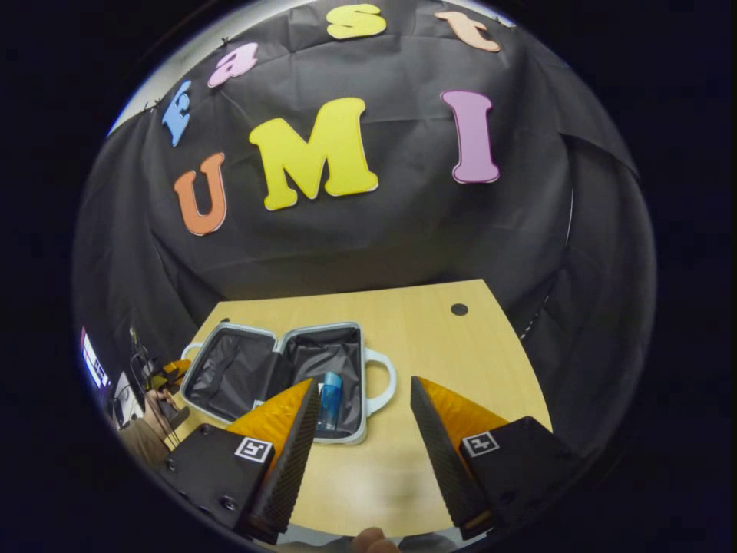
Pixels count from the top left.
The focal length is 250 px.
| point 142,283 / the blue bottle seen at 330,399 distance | 97.6 centimeters |
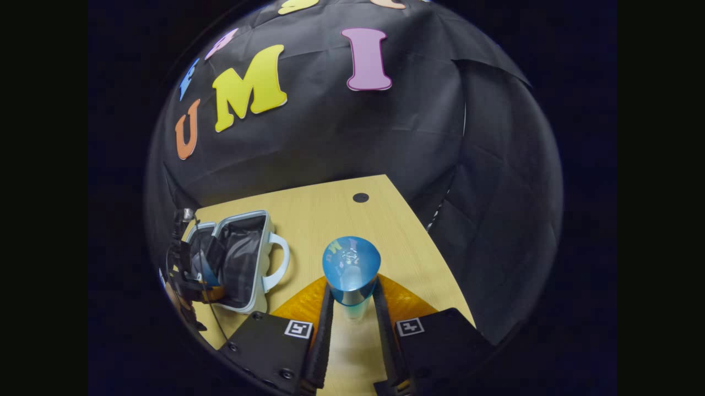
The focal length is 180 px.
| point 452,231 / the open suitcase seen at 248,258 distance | 94.9 centimeters |
